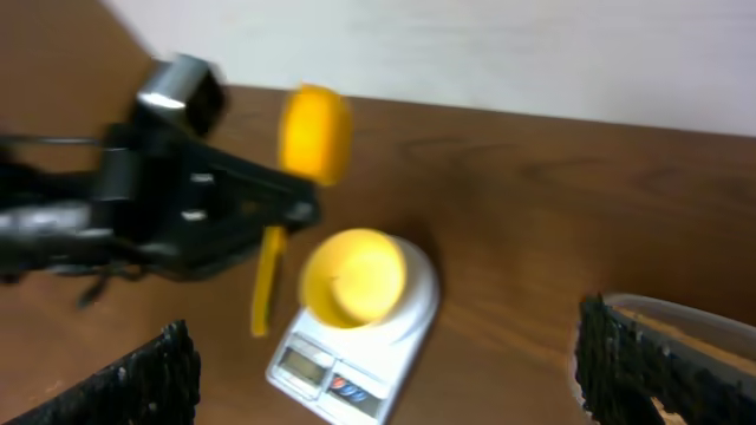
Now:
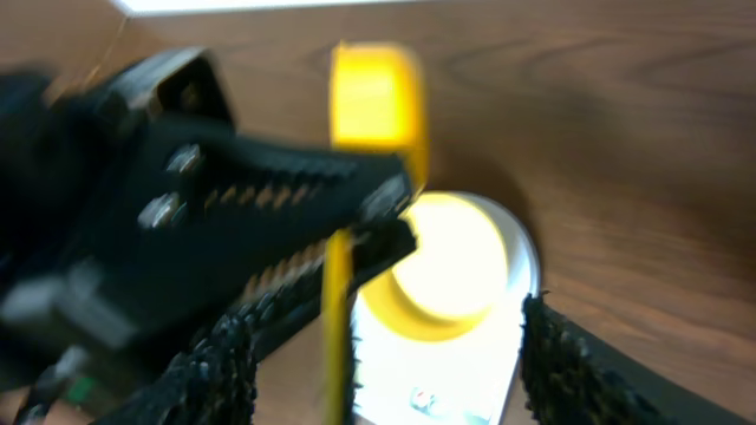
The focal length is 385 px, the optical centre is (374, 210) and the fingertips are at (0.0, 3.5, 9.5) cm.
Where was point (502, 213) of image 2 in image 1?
[414, 252]
